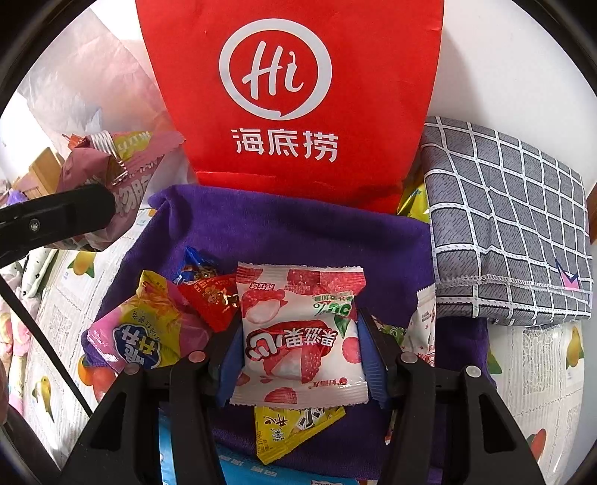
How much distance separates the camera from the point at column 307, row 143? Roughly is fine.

17 centimeters

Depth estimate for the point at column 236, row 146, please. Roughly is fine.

19 centimeters

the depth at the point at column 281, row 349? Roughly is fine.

10 centimeters

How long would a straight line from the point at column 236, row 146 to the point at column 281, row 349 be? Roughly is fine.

18 centimeters

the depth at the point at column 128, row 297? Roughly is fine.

18 centimeters

